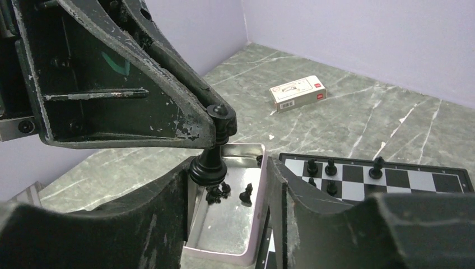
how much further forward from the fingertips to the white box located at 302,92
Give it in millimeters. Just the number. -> 326
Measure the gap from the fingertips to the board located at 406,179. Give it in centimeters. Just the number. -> 34.2
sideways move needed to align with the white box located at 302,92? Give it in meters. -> right: 0.136
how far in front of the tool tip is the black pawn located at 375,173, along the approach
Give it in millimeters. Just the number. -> 115
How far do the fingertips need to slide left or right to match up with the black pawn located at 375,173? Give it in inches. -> right: 8.4
